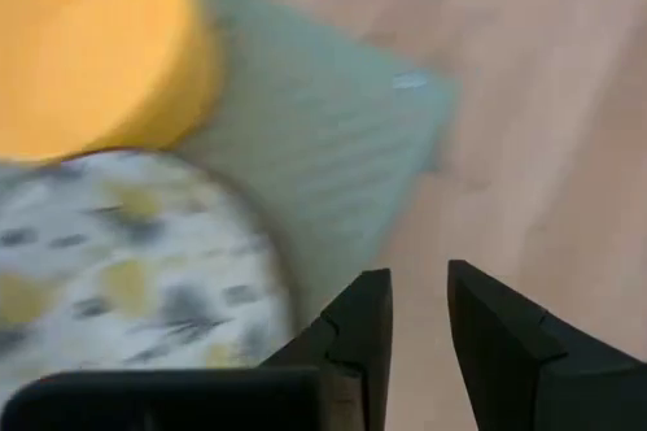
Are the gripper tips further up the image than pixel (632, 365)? Yes
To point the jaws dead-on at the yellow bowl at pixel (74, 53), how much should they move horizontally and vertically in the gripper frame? 5 inches left, then 2 inches up
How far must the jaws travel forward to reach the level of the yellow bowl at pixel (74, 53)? Around 3 inches
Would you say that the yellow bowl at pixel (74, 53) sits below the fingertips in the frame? No
